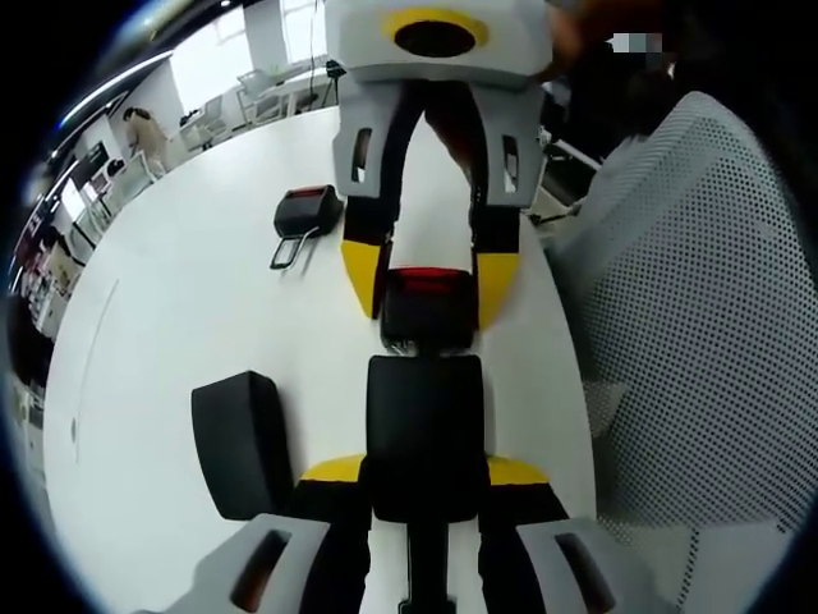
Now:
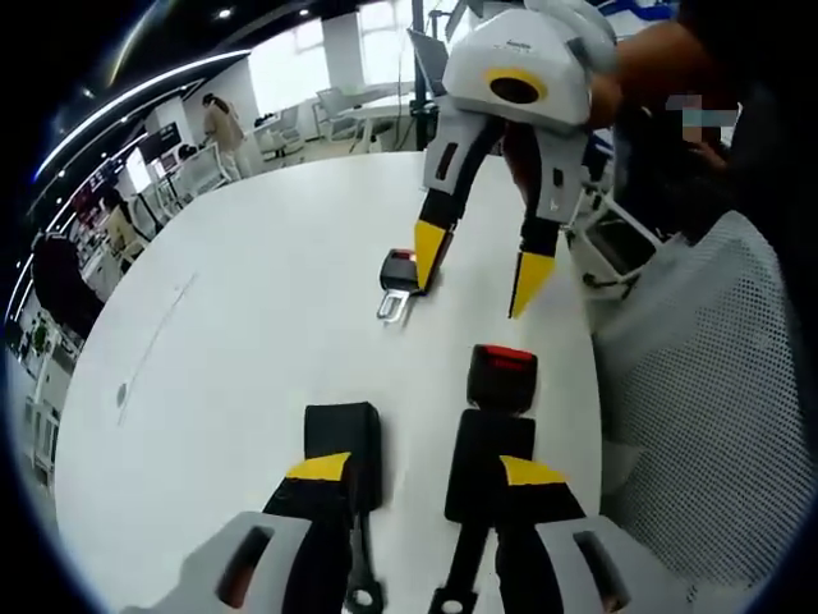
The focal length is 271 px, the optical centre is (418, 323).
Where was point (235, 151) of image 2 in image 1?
[162, 155]
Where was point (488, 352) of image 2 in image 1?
[402, 275]
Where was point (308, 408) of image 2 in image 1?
[194, 392]
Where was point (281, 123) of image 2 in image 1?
[206, 116]
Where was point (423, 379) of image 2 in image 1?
[328, 330]
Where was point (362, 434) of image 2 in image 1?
[248, 408]
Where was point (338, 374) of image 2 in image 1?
[234, 343]
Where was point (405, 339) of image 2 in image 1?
[306, 287]
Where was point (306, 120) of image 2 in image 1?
[231, 109]
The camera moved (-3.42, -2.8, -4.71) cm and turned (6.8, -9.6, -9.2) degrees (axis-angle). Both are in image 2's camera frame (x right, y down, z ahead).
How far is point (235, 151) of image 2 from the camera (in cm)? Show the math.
Same point in image 1: (162, 155)
Lens distortion: too large to triangulate
Estimated depth ≈ 208.2 cm
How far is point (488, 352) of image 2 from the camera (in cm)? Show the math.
Same point in image 1: (402, 275)
Lens distortion: small
With the camera's turn undone = (402, 275) rotated by (-6.8, 9.6, 9.2) degrees = (453, 309)
Shift in y = 309 - 352 = -43 px
Pixels from centre = 309 - 323 = -14 px
Depth = (focal length · move down - pixels from centre · move ahead) / shift = (271 · (-2.8) - (-14) · (-4.71)) / (-43) = (-758.8 - 65.94) / (-43) = -824.74 / (-43) = 19.2 cm
